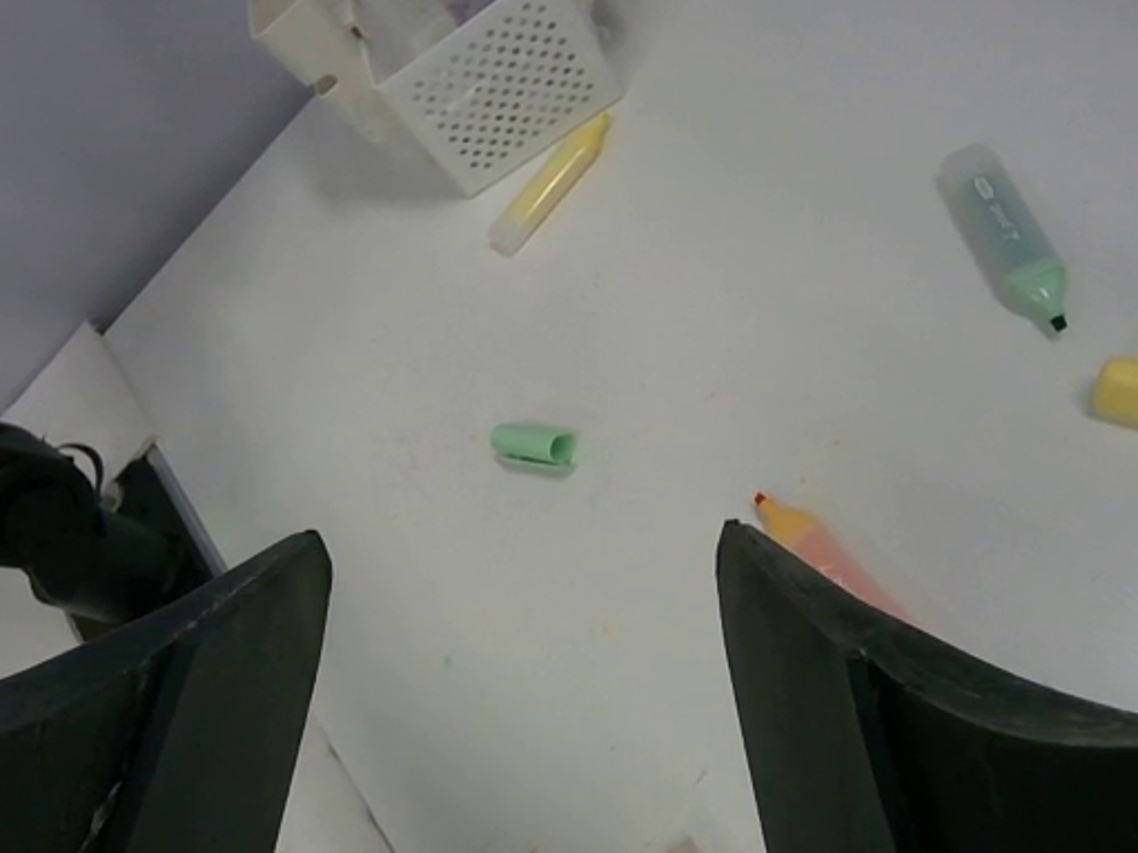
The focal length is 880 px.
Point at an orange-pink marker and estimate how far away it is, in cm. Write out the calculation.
Location: (798, 528)
Edge pixels: (756, 500), (894, 599)
Apparent size = sqrt((894 - 756)^2 + (599 - 500)^2) = 170 px
Real size: about 6.8 cm
Distance from the camera = focal length * real size / apparent size = 880 * 6.8 / 170 = 35.2 cm
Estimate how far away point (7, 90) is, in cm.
60.5
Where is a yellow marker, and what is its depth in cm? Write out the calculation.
Location: (580, 148)
Edge pixels: (496, 248), (610, 113)
Apparent size = sqrt((610 - 496)^2 + (248 - 113)^2) = 177 px
Real size: about 10.6 cm
Distance from the camera = focal length * real size / apparent size = 880 * 10.6 / 177 = 52.7 cm
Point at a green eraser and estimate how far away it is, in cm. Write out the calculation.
Location: (526, 444)
Edge pixels: (490, 438), (576, 451)
Apparent size = sqrt((576 - 490)^2 + (451 - 438)^2) = 87 px
Real size: about 4.5 cm
Distance from the camera = focal length * real size / apparent size = 880 * 4.5 / 87 = 45.5 cm
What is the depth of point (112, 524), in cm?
50.3
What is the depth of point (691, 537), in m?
0.400
